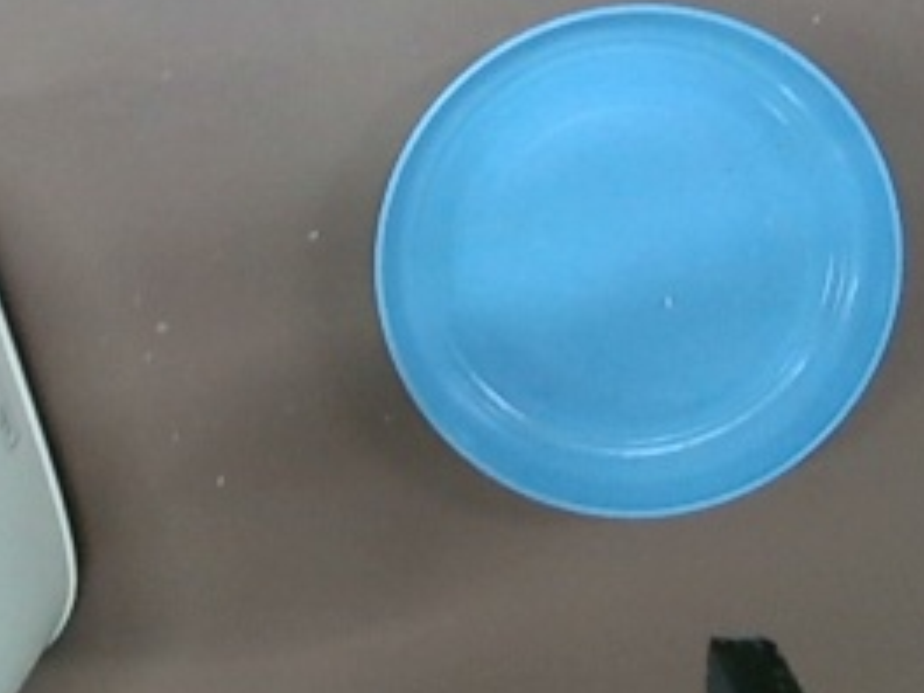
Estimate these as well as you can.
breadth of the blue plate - 19.8 cm
